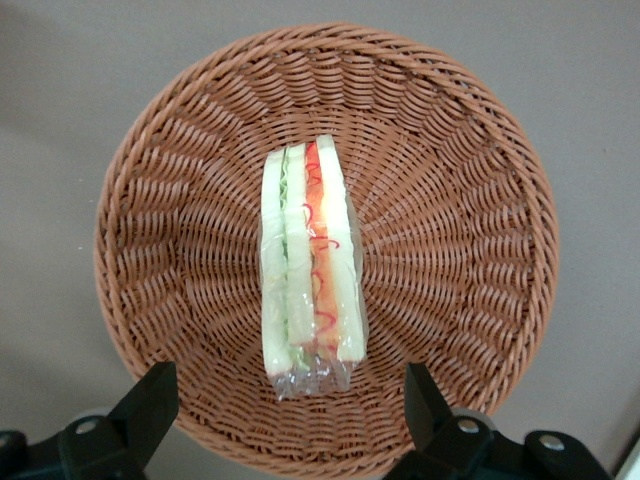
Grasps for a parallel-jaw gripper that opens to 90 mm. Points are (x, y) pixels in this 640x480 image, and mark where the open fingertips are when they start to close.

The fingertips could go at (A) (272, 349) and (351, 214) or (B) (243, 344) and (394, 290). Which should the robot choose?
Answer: B

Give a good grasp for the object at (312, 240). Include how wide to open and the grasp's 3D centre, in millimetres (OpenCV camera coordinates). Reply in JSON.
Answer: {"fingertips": [[248, 284], [373, 263]], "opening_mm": 68, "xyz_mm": [-6, 15, 206]}

